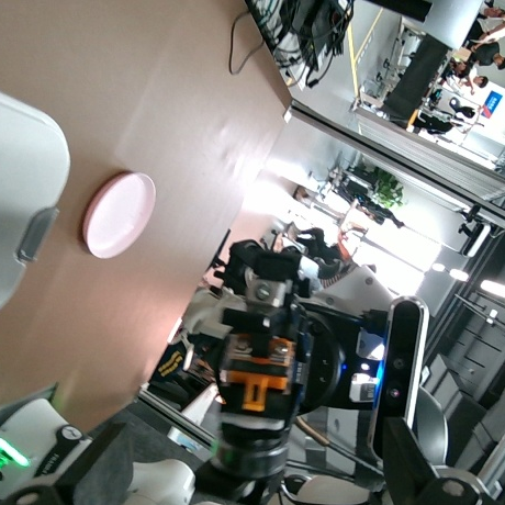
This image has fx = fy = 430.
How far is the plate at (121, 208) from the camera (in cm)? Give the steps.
Real size ≈ 18.8 cm
Opposite edges: (87, 245), (152, 180)
Size in pixels = sqrt((152 - 87)^2 + (245 - 180)^2) = 92 px
Distance = focal length * real size / size in pixels = 430 * 18.8 / 92 = 87.9 cm
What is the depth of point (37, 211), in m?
0.439
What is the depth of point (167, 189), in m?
0.998
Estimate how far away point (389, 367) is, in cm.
33.3
